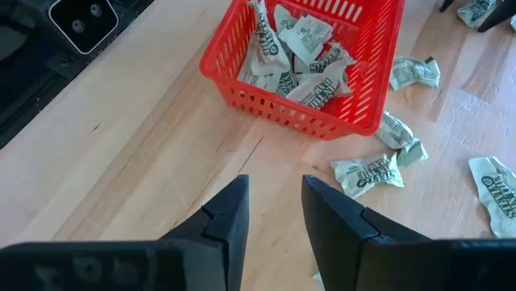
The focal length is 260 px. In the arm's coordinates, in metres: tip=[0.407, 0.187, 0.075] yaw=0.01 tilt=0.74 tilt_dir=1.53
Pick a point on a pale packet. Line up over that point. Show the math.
Pale packet: pixel (269, 61)
Going straight down, the gripper lands at: (265, 214)
Gap right in the image ≈ 0.003 m
Gap up in the image ≈ 0.114 m
Image right, in the arm's axes = (cos(yaw), sin(yaw)) = (cos(0.01), sin(0.01)) = (1.000, 0.010)
Image up, in the arm's axes = (-sin(yaw), cos(yaw)) = (-0.010, 1.000)
Move = gap right × image right + gap up × image up = 0.003 × (1.000, 0.010) + 0.114 × (-0.010, 1.000) = (0.002, 0.114) m
Target = tip + move = (0.407, 0.187) + (0.002, 0.114) = (0.409, 0.301) m
Distance to move = √(0.002² + 0.114²) = 0.114 m
Lined up to begin with (within 0.02 m)? 0.114 ≥ 0.02, so no
